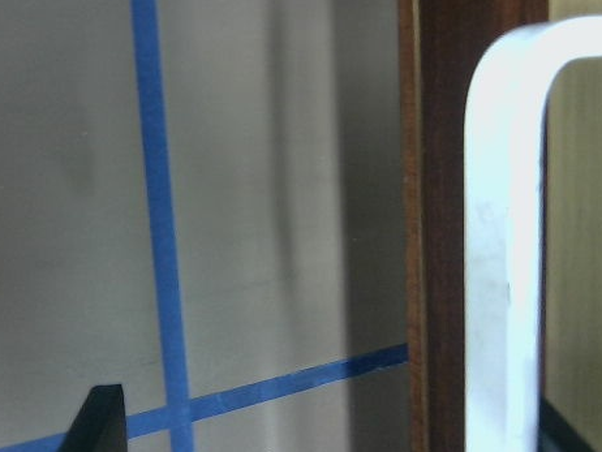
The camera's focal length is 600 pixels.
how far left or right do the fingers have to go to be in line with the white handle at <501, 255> 40 millimeters to the right
